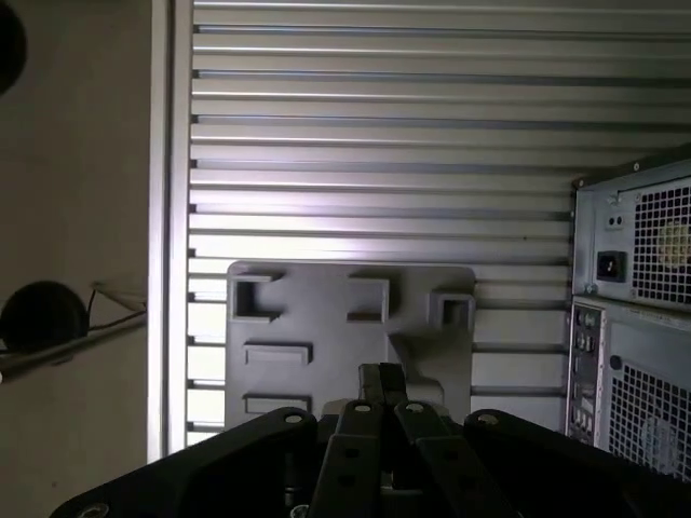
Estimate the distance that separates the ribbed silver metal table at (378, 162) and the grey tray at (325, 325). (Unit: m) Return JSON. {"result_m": 0.150}
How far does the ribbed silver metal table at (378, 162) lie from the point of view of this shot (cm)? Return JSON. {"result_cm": 37.6}
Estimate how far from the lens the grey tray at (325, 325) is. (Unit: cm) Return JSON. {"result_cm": 37.3}
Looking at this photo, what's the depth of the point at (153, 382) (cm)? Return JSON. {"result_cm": 38.3}
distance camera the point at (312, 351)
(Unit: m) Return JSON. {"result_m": 0.374}
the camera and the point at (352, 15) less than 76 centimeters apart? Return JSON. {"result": true}
